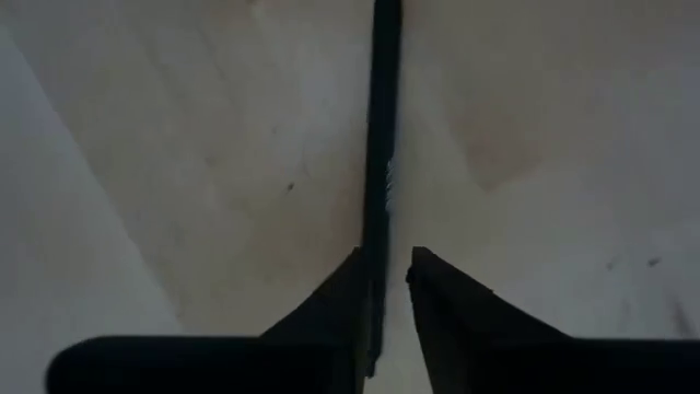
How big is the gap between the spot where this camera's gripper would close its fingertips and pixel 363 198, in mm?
26

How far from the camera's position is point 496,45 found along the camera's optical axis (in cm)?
11.7

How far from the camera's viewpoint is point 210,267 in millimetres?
132

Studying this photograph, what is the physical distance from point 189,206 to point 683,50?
174 mm

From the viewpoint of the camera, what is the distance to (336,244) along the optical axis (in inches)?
5.05

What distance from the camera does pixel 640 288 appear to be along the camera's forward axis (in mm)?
123

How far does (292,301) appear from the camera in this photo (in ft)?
0.432

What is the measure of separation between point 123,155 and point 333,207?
0.260ft

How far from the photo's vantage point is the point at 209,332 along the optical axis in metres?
0.135

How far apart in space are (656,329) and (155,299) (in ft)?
0.597

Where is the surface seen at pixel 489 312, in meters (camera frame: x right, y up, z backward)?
(0.026, -0.021, -0.066)

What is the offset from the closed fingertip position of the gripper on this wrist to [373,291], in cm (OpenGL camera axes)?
(-0.2, -1.5, -2.3)

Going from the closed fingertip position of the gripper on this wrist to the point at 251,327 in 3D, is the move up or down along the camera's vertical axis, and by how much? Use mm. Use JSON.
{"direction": "down", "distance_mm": 29}

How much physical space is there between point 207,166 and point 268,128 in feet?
0.087

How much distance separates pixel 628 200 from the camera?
12.0 cm

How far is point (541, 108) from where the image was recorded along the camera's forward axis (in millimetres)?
119

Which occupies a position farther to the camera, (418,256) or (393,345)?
(393,345)

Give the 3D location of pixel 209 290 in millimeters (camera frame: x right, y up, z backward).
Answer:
(-53, -34, -133)

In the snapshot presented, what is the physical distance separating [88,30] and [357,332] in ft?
0.463

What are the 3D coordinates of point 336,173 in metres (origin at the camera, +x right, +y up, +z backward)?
(-0.005, 0.009, -0.125)

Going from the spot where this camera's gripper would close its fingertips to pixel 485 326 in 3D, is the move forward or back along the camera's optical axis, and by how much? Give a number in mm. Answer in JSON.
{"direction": "back", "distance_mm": 48}

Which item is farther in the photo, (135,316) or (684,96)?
(135,316)

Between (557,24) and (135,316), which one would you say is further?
(135,316)

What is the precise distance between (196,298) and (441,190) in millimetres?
98

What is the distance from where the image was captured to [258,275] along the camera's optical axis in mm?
131
